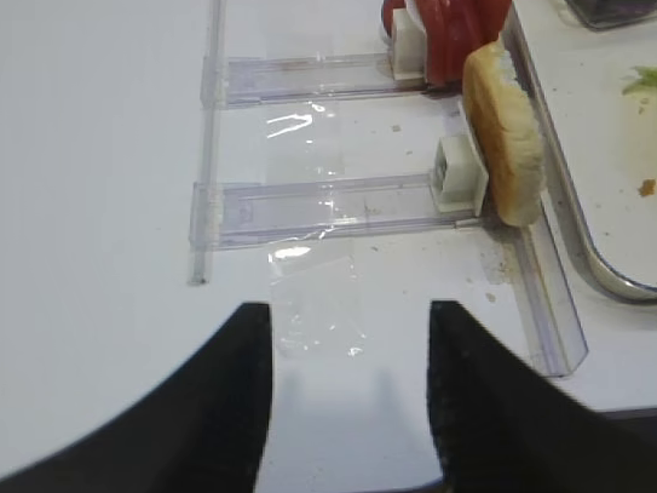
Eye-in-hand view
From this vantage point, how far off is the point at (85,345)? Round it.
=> About 13 inches from the camera.
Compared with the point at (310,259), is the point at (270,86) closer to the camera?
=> no
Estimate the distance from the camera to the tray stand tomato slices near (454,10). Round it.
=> It's about 14 inches away.
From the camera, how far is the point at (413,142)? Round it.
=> I'd say 15 inches.
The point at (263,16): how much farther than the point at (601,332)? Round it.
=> 5 inches more distance.
